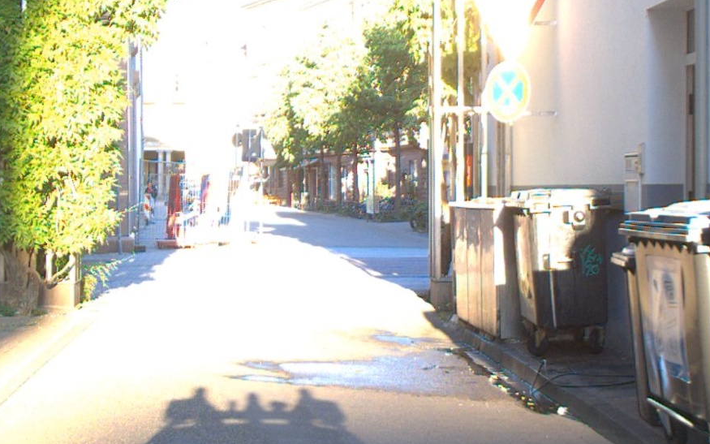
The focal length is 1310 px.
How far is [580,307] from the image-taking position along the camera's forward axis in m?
11.3

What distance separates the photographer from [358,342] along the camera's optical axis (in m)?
13.4

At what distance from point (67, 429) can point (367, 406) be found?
7.68ft

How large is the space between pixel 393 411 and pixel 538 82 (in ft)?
16.1

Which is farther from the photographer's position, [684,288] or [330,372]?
[330,372]

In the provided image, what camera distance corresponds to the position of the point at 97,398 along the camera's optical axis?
30.1 ft

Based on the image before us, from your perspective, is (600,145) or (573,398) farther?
(600,145)

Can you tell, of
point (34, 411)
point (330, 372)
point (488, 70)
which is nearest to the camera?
point (34, 411)

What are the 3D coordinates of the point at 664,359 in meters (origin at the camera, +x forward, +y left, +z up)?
(7.29, -1.68, -0.71)

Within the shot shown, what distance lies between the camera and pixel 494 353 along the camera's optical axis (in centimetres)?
1223

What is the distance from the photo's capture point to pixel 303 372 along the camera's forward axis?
1115 centimetres

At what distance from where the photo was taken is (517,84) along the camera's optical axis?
1372 centimetres

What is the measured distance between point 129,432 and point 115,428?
129 mm

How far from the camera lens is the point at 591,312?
11276mm

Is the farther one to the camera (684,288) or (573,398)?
(573,398)

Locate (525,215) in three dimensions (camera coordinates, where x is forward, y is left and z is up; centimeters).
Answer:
(1168, -150, 5)

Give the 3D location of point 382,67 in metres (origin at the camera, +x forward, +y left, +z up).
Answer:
(53.62, -1.11, 6.01)

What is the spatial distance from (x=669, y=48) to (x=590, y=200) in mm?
1393

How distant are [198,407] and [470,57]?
822 centimetres

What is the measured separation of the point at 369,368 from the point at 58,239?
514 cm

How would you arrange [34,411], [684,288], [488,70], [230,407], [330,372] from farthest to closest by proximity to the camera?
[488,70] > [330,372] > [230,407] > [34,411] > [684,288]

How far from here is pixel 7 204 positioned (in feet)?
48.4

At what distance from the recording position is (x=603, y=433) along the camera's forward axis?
338 inches
